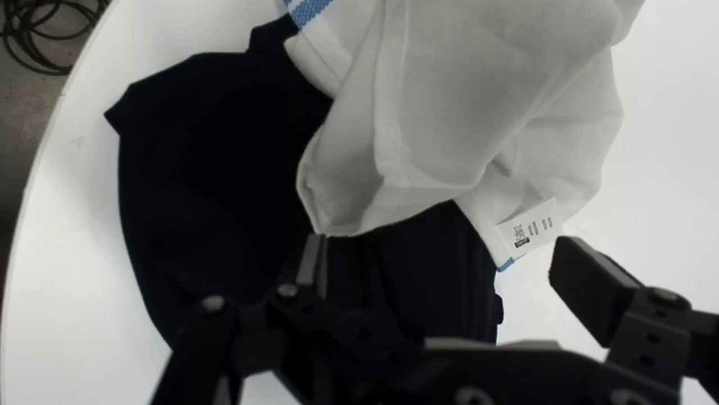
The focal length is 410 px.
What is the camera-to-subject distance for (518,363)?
92 mm

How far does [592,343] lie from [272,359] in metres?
0.429

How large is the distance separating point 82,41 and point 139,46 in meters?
0.740

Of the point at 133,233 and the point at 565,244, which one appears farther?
the point at 133,233

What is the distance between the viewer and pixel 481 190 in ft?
0.786

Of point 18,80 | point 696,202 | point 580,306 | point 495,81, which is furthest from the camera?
point 18,80

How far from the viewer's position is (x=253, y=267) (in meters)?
0.209

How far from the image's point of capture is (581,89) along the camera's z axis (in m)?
0.213

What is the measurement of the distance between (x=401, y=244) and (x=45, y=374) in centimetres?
21.5

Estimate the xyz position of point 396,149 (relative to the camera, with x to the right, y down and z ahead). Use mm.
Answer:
(15, -23, 173)

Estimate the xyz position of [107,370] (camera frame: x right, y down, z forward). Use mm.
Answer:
(-151, 100, 247)

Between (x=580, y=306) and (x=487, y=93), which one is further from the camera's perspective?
(x=487, y=93)

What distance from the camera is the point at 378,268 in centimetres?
23.1

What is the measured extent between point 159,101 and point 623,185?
444 mm

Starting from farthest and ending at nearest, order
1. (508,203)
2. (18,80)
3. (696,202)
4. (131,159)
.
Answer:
(18,80) > (696,202) > (508,203) > (131,159)

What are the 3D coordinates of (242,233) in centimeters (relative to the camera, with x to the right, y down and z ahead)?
(-6.0, 1.5, 21.1)

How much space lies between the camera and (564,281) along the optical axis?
151 millimetres

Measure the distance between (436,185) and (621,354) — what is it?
10.2 centimetres

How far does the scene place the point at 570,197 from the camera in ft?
0.872

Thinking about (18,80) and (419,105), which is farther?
(18,80)

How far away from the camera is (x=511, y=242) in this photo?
0.876 ft

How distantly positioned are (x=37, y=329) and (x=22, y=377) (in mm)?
27

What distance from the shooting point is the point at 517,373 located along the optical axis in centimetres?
8.9
